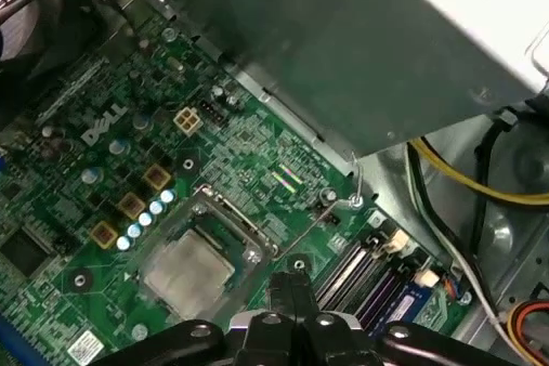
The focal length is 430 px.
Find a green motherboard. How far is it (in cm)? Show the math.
Position in the image: (146, 126)
Edges: (35, 349), (260, 103)
Apparent size = √((260 − 35)² + (349 − 103)²) = 333 px
Actual size ≈ 16.0 cm
Depth = focal length × actual size ÷ apparent size = 430 × 16.0 ÷ 333 = 20.7 cm
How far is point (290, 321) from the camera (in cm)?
10.7
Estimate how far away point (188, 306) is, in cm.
20.1
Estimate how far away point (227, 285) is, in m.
0.205
